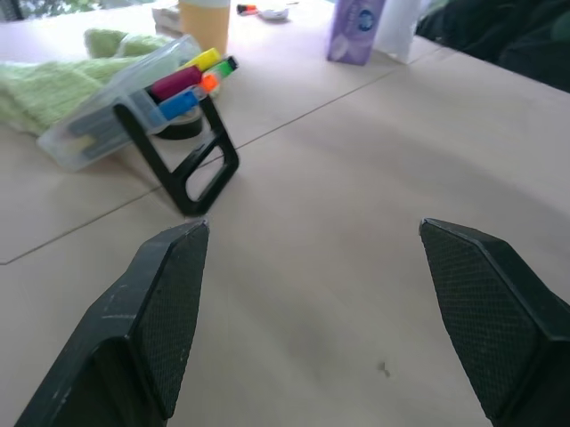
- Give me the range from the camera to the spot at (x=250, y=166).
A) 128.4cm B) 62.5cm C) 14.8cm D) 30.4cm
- D
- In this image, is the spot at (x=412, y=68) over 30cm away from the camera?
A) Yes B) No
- A
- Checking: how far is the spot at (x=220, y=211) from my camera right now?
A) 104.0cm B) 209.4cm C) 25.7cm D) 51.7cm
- C
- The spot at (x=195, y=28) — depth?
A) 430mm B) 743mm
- A
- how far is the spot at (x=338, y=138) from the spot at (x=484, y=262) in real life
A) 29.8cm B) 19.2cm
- A
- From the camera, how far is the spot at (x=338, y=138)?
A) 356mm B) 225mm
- A
